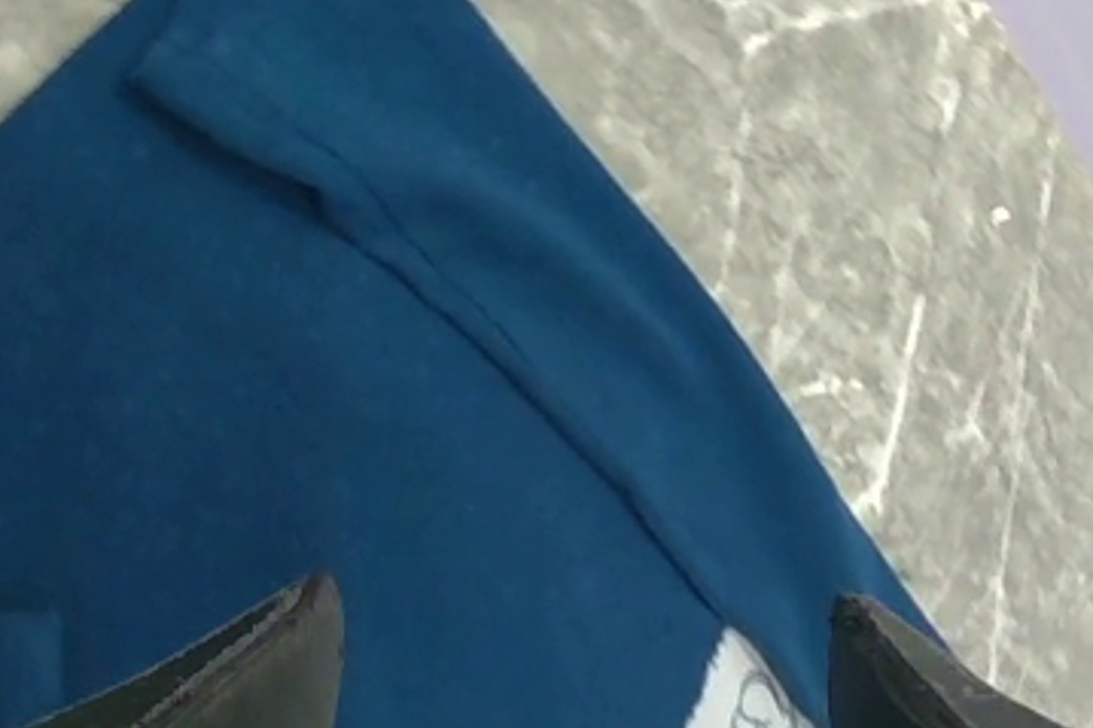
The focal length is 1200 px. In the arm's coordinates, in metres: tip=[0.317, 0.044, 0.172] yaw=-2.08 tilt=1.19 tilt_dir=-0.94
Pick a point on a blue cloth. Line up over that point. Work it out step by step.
Blue cloth: pixel (284, 296)
Spot straight below the gripper: (84, 613)
Gap right in the picture ≈ 0.042 m
Gap up in the picture ≈ 0.078 m
Picture right, in the arm's axes = (cos(yaw), sin(yaw)) = (cos(-2.08), sin(-2.08)) = (-0.487, -0.873)
Picture up, in the arm's axes = (-sin(yaw), cos(yaw)) = (0.873, -0.487)
Move = gap right × picture right + gap up × picture up = 0.042 × (-0.487, -0.873) + 0.078 × (0.873, -0.487) = (0.048, -0.075) m
Goal = tip + move = (0.317, 0.044) + (0.048, -0.075) = (0.365, -0.031) m
Length of the move = √(0.048² + (-0.075)²) = 0.089 m
Lined up before moving (within 0.02 m)? 0.089 ≥ 0.02, so no
